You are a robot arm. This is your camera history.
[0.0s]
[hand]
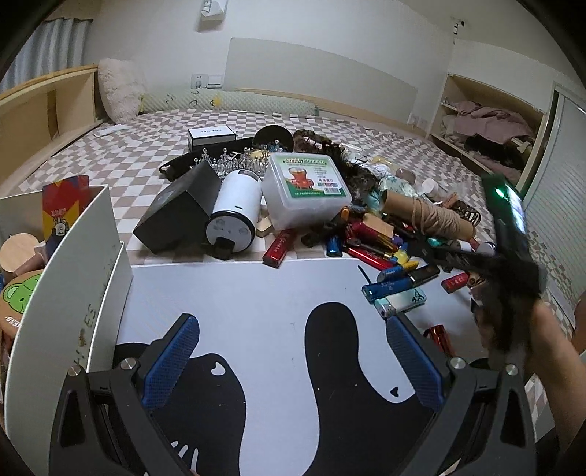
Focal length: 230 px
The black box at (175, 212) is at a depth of 221 mm.
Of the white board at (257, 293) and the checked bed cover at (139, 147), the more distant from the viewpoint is the checked bed cover.
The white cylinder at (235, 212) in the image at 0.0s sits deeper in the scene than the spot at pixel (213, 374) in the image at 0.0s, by 80 mm.
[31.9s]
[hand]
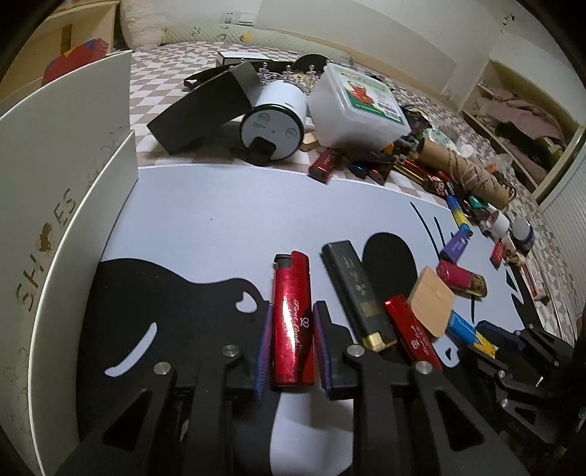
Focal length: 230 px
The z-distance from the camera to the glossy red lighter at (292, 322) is 114 mm.
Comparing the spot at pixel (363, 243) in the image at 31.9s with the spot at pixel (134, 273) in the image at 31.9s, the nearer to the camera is the spot at pixel (134, 273) in the image at 31.9s.
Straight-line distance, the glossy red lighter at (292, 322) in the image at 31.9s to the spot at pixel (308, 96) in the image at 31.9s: 269 mm.
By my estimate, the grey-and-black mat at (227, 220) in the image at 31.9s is 158 mm from the camera.
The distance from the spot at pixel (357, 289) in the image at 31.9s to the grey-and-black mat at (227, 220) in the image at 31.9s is 102 mm.
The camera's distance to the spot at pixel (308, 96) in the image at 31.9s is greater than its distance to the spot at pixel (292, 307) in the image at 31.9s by 122 mm.
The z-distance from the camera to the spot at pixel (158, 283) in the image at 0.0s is 222 mm.
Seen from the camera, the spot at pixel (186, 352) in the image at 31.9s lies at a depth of 101 mm.
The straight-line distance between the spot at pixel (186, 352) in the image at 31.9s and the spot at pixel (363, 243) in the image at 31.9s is 148 mm.
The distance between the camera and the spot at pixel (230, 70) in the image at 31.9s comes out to 135 mm.
